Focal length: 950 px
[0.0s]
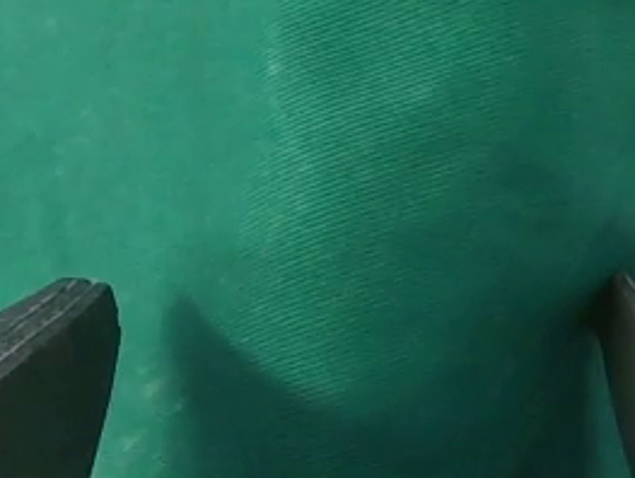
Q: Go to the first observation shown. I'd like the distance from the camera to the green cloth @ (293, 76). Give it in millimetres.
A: about 127 mm
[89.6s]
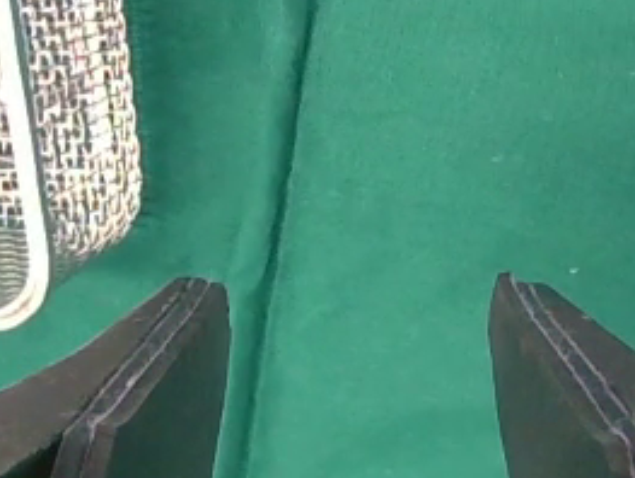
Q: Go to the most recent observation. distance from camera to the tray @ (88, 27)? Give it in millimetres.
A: about 282 mm
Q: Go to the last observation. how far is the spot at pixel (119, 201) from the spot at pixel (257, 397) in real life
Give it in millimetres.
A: about 87 mm
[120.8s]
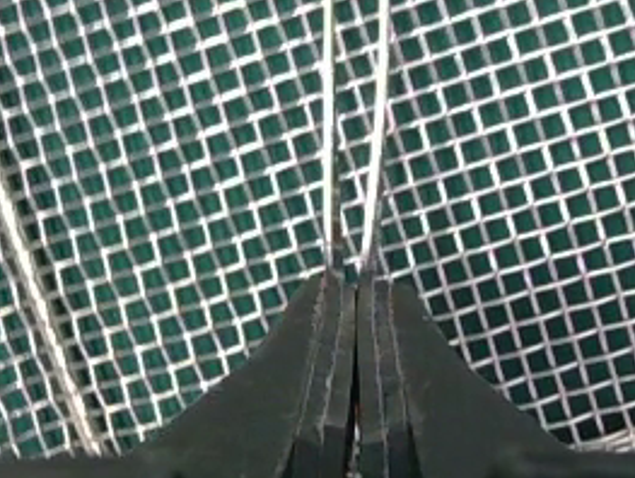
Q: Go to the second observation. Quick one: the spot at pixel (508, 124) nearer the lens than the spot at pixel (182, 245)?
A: yes
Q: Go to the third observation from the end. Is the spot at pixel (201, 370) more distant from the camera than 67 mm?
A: yes
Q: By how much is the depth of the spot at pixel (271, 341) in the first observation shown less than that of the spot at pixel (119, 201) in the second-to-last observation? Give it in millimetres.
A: 173 mm
